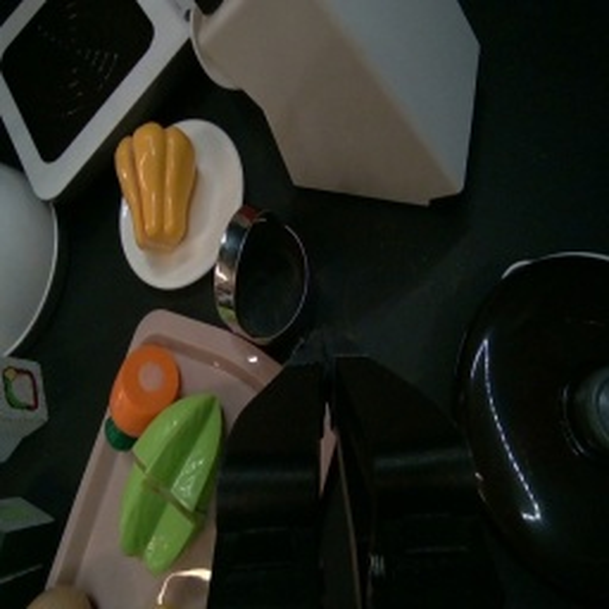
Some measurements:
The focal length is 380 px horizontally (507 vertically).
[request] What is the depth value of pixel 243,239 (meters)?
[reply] Somewhere near 0.192 m.
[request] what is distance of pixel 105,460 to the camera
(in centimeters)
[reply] It's roughly 25.6 cm from the lens.
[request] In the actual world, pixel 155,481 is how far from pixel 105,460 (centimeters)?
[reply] Roughly 7.9 cm.
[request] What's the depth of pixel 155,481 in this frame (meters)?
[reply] Depth: 0.202 m.
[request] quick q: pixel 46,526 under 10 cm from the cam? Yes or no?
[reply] No.
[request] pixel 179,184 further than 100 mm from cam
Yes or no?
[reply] Yes.
